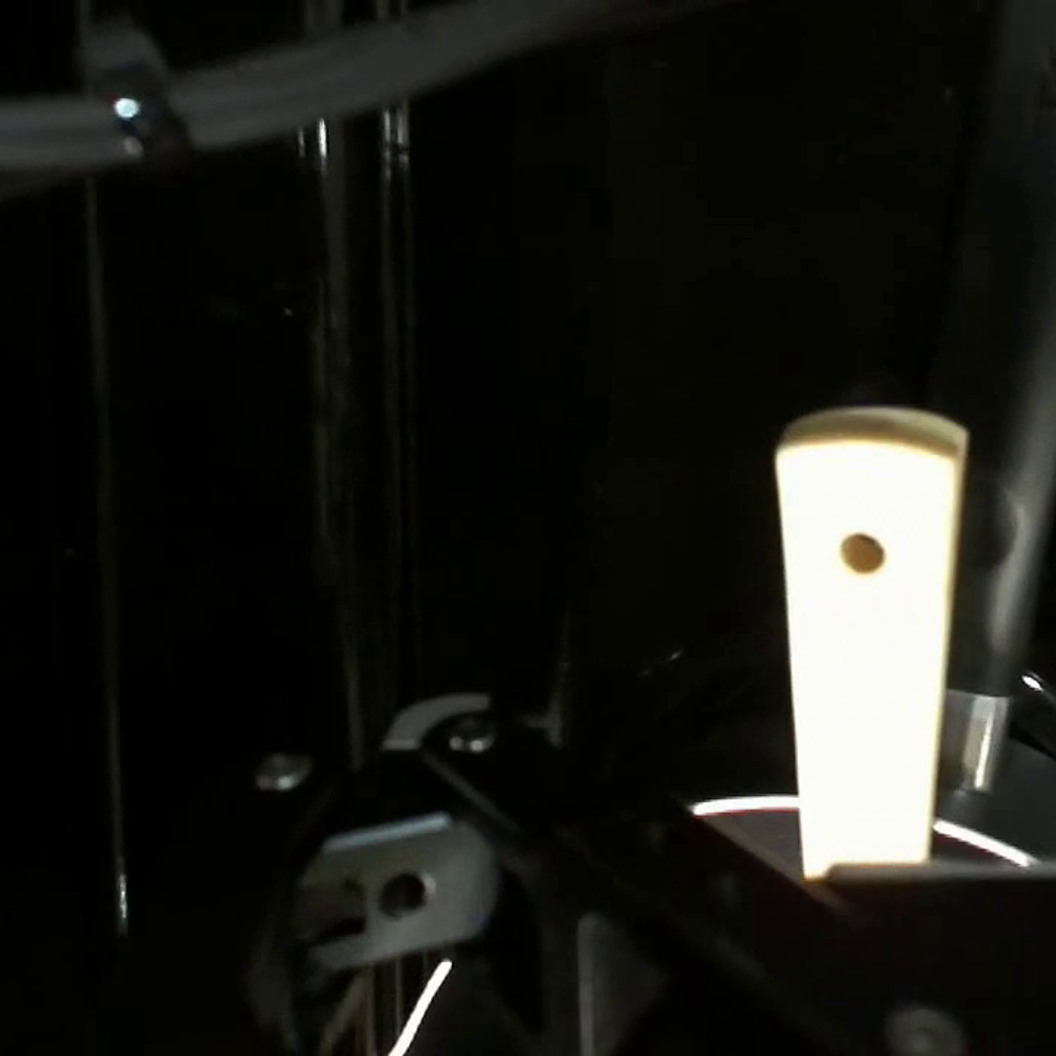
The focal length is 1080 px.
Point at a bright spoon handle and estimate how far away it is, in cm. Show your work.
Position in the image: (870, 660)
Endpoints: (788, 642), (951, 642)
Span in pixels = 951 - 788 = 163 px
Real span ~ 2.5 cm
Depth = focal length * real span / span in pixels = 1080 * 2.5 / 163 = 16.6 cm
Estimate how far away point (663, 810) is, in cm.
9.6
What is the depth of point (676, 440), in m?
0.322
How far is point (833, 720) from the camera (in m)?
0.180
